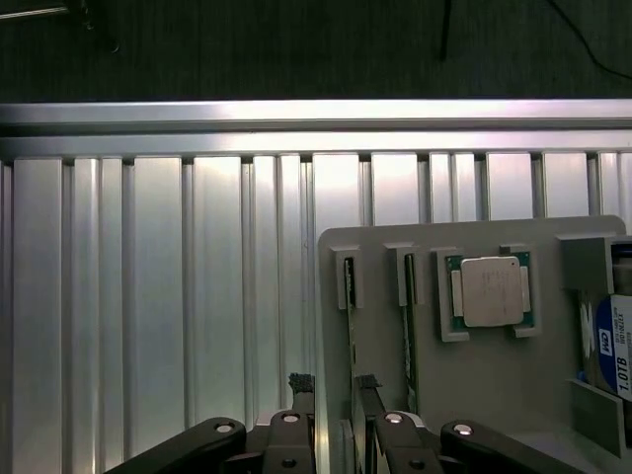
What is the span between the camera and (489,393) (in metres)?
0.251

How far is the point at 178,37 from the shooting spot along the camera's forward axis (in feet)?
3.652

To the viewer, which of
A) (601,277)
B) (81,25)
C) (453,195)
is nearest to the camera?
(601,277)

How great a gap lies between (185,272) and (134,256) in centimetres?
3.5

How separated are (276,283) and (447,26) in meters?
1.107

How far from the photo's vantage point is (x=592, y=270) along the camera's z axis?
22.9 cm

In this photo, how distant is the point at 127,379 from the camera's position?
25.2 centimetres

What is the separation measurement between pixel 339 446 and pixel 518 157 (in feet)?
0.744

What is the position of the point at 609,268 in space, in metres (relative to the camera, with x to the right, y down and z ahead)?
(0.168, 0.015, 0.219)

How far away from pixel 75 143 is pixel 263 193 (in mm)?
130

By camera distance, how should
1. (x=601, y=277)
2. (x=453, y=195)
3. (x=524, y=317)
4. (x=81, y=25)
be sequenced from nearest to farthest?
(x=601, y=277)
(x=524, y=317)
(x=453, y=195)
(x=81, y=25)

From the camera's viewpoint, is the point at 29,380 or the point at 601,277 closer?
the point at 601,277

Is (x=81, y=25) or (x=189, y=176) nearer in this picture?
(x=189, y=176)

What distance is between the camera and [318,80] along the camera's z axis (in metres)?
1.121

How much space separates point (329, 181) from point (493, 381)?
169 millimetres

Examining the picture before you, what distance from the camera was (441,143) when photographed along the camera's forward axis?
0.869 feet

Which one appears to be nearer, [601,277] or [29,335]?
[601,277]

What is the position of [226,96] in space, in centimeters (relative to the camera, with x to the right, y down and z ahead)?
(-25.3, -41.5, 110.7)

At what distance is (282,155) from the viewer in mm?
262

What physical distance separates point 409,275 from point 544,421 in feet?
0.455

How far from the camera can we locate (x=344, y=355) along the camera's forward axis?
25.0 centimetres

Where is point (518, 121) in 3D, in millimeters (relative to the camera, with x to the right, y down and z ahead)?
(142, -83, 269)

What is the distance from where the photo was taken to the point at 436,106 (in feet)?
0.873
